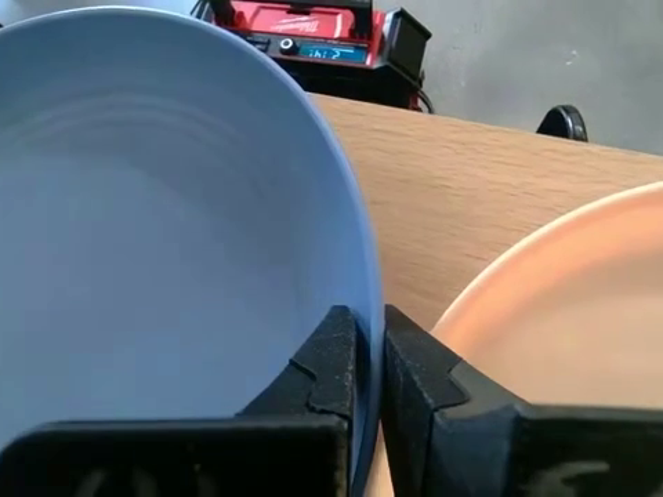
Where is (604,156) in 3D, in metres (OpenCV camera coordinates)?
(0.083, -0.028, 0.138)

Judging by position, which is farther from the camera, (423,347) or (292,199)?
(292,199)

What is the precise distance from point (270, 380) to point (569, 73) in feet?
4.700

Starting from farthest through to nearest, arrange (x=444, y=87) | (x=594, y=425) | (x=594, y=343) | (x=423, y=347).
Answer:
(x=444, y=87) → (x=594, y=343) → (x=423, y=347) → (x=594, y=425)

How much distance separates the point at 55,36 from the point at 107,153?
0.126 ft

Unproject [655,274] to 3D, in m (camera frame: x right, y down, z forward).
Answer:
(0.088, 0.007, 0.122)

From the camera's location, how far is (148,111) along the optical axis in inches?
5.79

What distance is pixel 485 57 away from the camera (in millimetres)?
1314

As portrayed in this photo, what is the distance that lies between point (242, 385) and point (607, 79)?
1.462 meters

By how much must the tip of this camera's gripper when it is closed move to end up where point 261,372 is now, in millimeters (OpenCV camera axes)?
(-28, 17, 18)

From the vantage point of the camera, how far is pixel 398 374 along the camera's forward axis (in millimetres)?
76

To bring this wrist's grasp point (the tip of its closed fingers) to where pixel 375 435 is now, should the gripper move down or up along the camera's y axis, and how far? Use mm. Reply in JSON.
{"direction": "down", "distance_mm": 18}

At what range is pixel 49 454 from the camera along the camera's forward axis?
3.4 cm

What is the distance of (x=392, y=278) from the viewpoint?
135 millimetres

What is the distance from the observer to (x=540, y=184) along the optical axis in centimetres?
13.8

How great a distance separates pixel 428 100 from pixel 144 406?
1247mm

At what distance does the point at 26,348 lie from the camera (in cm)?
14.2

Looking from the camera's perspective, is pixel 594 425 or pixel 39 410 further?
pixel 39 410

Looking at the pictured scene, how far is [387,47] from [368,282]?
878mm

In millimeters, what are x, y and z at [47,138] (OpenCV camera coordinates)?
(-99, -38, 153)

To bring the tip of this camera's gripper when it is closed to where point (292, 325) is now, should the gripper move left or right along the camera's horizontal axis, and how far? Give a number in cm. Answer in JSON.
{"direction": "left", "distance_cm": 1.9}

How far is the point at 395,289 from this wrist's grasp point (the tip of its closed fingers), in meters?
0.028

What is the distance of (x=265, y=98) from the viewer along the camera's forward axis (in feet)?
0.405

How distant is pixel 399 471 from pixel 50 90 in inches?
6.23

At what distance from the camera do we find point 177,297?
0.457 feet

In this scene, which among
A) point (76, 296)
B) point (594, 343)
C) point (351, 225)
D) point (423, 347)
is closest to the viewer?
point (423, 347)
